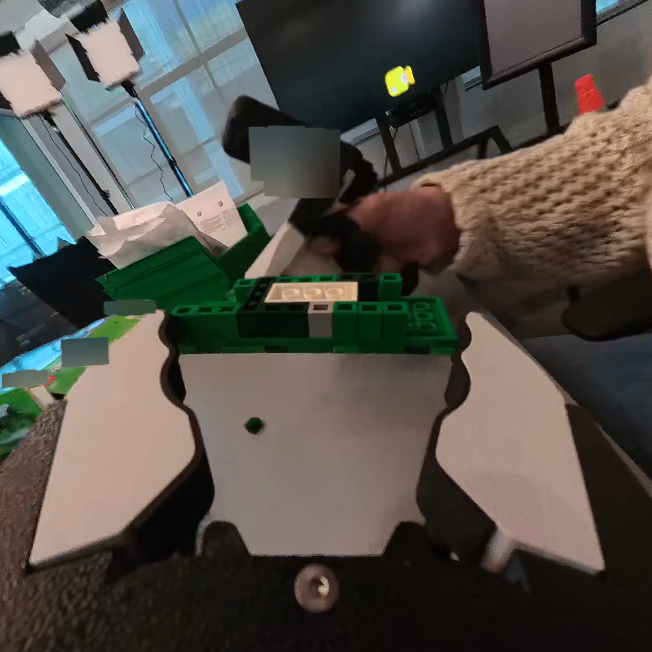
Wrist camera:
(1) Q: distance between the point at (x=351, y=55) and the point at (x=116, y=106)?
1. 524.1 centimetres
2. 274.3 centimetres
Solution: 2
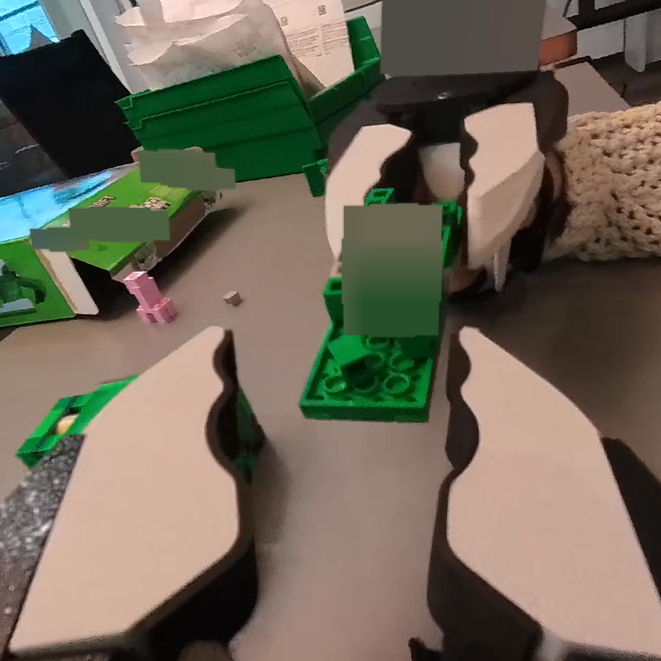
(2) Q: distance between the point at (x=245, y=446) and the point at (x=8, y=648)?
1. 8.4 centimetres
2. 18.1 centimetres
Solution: 2
